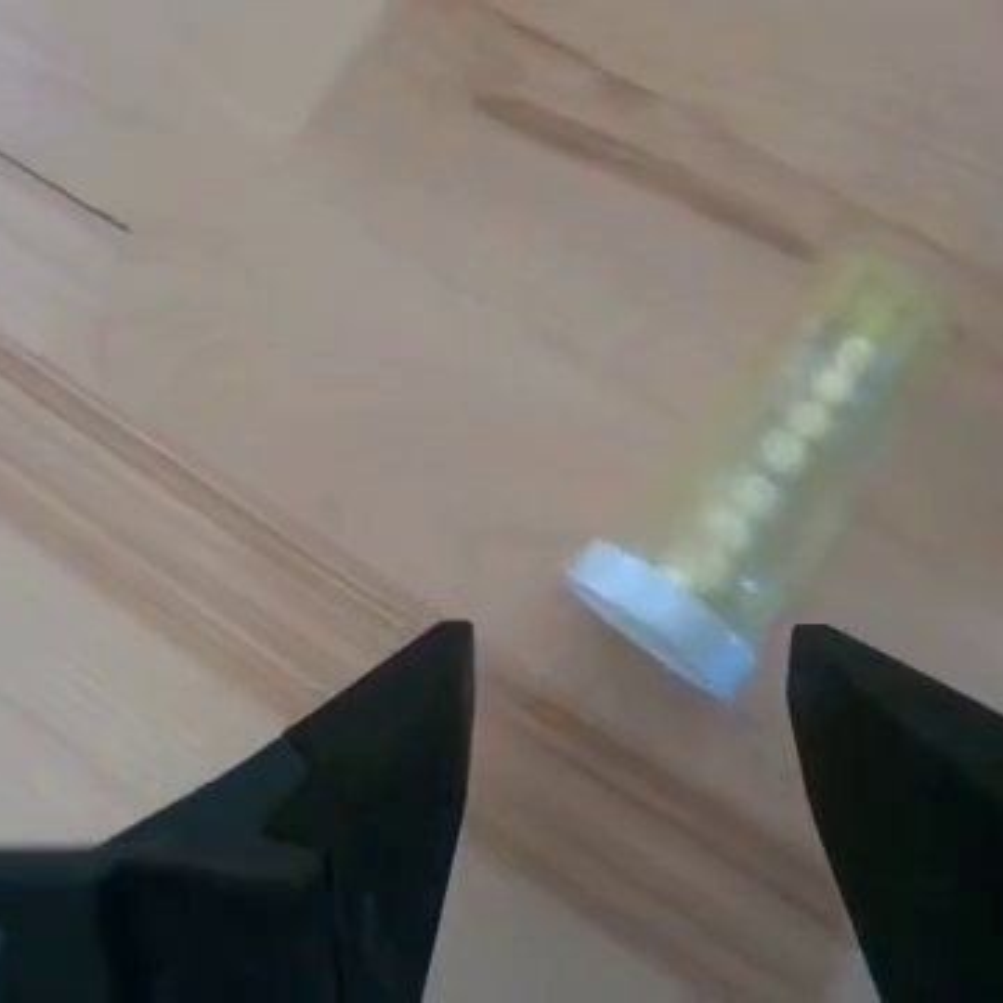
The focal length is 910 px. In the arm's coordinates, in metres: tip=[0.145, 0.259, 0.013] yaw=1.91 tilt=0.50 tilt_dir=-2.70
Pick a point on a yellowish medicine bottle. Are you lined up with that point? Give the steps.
Yellowish medicine bottle: pixel (784, 477)
Going straight down, the gripper lands at: (633, 647)
Gap right in the image ~ 0.024 m
Gap up in the image ~ 0.026 m
Image right, in the arm's axes = (cos(yaw), sin(yaw)) = (cos(1.91), sin(1.91)) = (-0.333, 0.943)
Image up, in the arm's axes = (-sin(yaw), cos(yaw)) = (-0.943, -0.333)
Move = gap right * image right + gap up * image up = 0.024 * (-0.333, 0.943) + 0.026 * (-0.943, -0.333) = (-0.033, 0.014) m
New position = tip + move = (0.145, 0.259) + (-0.033, 0.014) = (0.112, 0.273) m
Length of the move = sqrt((-0.033)**2 + 0.014**2) = 0.036 m
Lined up (within 0.02 m)? 0.036 >= 0.02, so no
